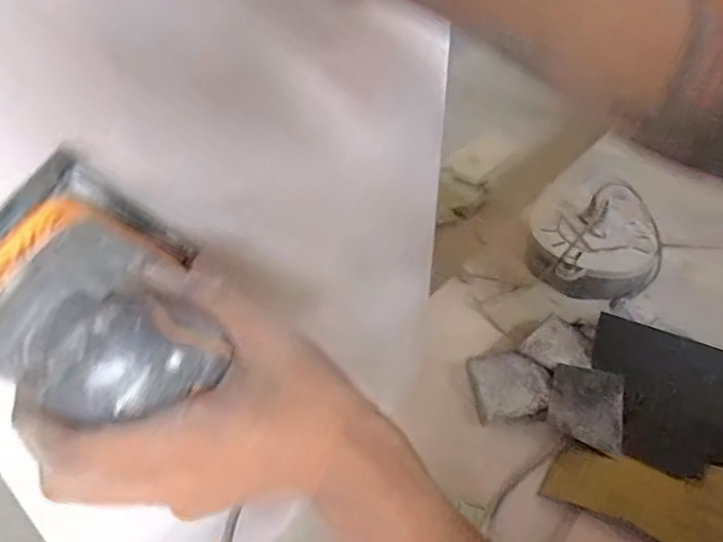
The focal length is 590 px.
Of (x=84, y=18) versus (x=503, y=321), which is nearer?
(x=84, y=18)

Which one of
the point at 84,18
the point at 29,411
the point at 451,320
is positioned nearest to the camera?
the point at 29,411

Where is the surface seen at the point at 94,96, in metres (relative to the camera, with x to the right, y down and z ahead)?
(-0.132, -0.088, 0.325)

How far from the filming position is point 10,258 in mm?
299

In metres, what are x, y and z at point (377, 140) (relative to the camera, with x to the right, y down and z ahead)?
(0.019, -0.121, 0.562)

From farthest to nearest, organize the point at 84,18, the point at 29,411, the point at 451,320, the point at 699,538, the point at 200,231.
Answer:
the point at 451,320
the point at 699,538
the point at 200,231
the point at 84,18
the point at 29,411

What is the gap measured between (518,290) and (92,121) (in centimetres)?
77.1

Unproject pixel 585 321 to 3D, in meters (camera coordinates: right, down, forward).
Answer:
(0.359, 0.080, 0.900)

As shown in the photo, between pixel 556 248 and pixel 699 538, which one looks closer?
pixel 699 538

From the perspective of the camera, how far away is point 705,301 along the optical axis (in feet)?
3.26

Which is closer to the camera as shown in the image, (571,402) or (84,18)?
(84,18)

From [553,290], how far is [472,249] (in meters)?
0.34

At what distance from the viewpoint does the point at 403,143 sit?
0.60m

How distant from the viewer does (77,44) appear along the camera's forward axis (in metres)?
0.31

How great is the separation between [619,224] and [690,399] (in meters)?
0.34

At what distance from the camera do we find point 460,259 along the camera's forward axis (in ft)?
4.12

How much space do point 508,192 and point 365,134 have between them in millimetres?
904

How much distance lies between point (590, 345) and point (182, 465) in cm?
71.8

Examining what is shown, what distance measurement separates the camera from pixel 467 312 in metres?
0.94

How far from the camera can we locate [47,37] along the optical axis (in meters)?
0.30

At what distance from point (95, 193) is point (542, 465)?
1.902ft

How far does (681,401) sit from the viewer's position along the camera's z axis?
766 mm

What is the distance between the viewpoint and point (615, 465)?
68.4cm
